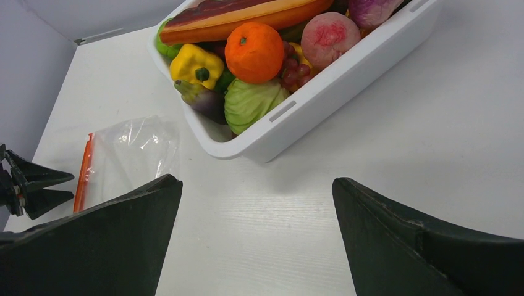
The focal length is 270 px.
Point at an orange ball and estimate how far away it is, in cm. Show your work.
Position in the image: (255, 52)
Endpoints: (254, 22), (254, 82)
Size in pixels = 82 - 22 = 60 px
True size ≈ 6.8 cm
Depth = focal length · true size / size in pixels = 270 · 6.8 / 60 = 30.6 cm
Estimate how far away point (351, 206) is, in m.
0.119
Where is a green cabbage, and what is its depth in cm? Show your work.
Position in the image: (251, 98)
Endpoints: (226, 116), (271, 80)
Size in pixels = √((271 - 226)² + (116 - 80)²) = 58 px
True size ≈ 7.8 cm
Depth = focal length · true size / size in pixels = 270 · 7.8 / 58 = 36.3 cm
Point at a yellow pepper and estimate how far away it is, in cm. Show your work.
Position in the image: (197, 66)
Endpoints: (174, 58), (217, 78)
Size in pixels = √((217 - 174)² + (78 - 58)²) = 47 px
True size ≈ 6.7 cm
Depth = focal length · true size / size in pixels = 270 · 6.7 / 47 = 38.5 cm
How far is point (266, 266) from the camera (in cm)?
40.2
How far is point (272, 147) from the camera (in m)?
0.405
